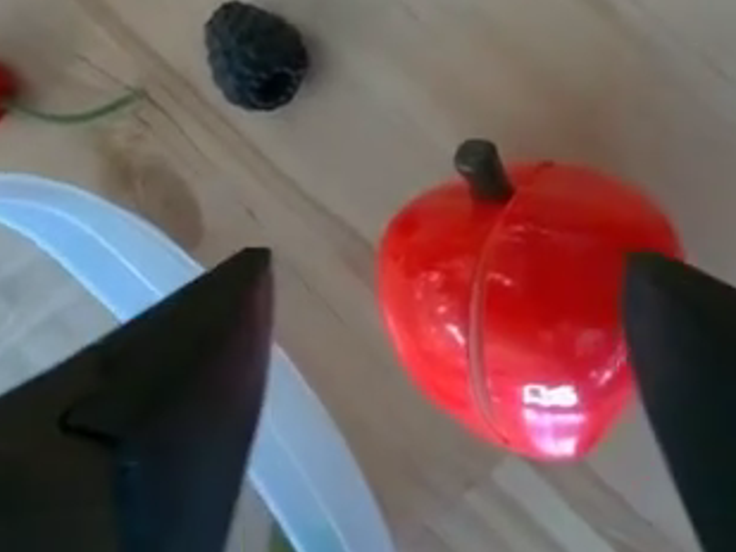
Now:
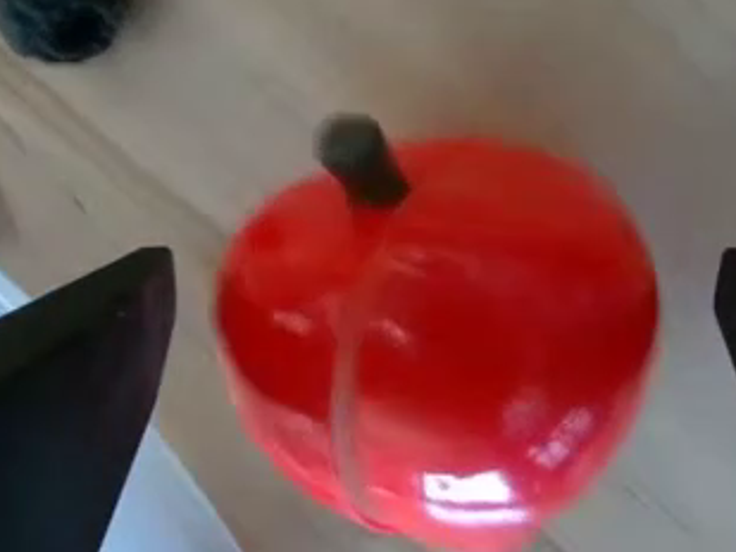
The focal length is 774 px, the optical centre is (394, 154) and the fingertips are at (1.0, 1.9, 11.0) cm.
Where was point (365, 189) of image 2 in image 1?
[485, 190]
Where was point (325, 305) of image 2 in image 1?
[458, 265]
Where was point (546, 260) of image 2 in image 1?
[608, 238]
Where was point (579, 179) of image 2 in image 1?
[630, 188]
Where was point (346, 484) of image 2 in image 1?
[474, 388]
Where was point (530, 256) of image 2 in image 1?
[597, 235]
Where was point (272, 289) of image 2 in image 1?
[418, 256]
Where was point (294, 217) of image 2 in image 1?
[432, 209]
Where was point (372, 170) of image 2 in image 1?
[490, 176]
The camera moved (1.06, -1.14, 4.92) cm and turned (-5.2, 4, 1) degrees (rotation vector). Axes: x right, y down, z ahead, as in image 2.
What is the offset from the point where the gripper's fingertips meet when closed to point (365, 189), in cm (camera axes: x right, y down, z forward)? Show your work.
In image 1: (485, 190)
Lens distortion: small
Without the rotation = (485, 190) rotated by (5.2, -4, -1) degrees = (431, 119)
Parallax in y = 119 − 189 = -70 px
Pixels from centre = 119 − 154 = -35 px
Depth = (focal length × move down − pixels from centre × move ahead) / parallax = (774 × (-1.14) − (-35) × 4.92) / (-70) = (-882.36 − (-172.2)) / (-70) = -710.16 / (-70) = 10.1 cm
Right of the camera = (x − centre x) × depth / focal length = (365 − 394) × 10.1 / 774 = -0.4 cm
Down from the camera = (y − centre y) × depth / focal length = (189 − 154) × 10.1 / 774 = 0.5 cm
Offset = (right, down, depth) − fingertips = (-0.4, 0.5, 10.1) − (1.0, 1.9, 11.0) = (-1.4, -1.4, -0.9) cm
If I closed now, would that point be between the fingertips? maybe
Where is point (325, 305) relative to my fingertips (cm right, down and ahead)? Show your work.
In image 1: (458, 265)
Lens distortion: small
Without the rotation = (458, 265) rotated by (5.2, -4, -1) degrees = (405, 193)
Parallax in y = 193 − 305 = -112 px
Pixels from centre = 193 − 154 = 39 px
Depth = (focal length × move down − pixels from centre × move ahead) / parallax = (774 × (-1.14) − 39 × 4.92) / (-112) = (-882.36 − 191.88) / (-112) = -1074.24 / (-112) = 9.6 cm
Right of the camera = (x − centre x) × depth / focal length = (325 − 394) × 9.6 / 774 = -0.9 cm
Down from the camera = (y − centre y) × depth / focal length = (305 − 154) × 9.6 / 774 = 1.9 cm
Offset = (right, down, depth) − fingertips = (-0.9, 1.9, 9.6) − (1.0, 1.9, 11.0) = (-1.9, 0.0, -1.4) cm
If I closed now, would that point be between the fingertips? yes
